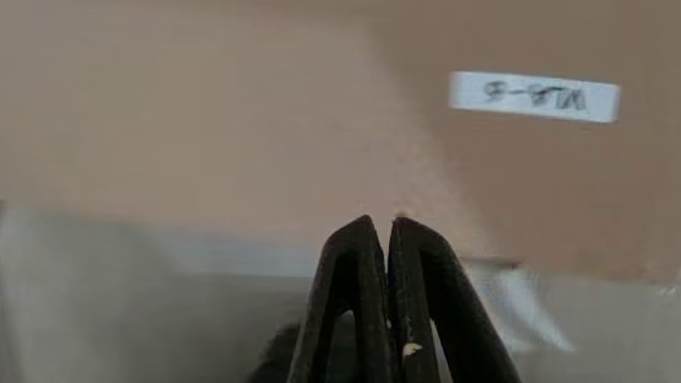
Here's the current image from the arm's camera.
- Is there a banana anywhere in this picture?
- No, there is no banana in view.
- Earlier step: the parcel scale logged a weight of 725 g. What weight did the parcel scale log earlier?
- The scale logged a weight of 725 g.
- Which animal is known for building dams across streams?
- Beavers are known for building dams across streams.
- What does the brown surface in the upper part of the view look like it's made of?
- Plain brown cardboard
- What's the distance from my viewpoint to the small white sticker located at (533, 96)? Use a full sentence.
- The small white sticker located at (533, 96) lies at roughly 21.6 cm from the camera.
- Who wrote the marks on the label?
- I can't tell from the photo.
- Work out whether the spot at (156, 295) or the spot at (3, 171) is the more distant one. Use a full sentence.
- Between the spot at (3, 171) and the spot at (156, 295), the one that lies farther from the camera is the spot at (156, 295).
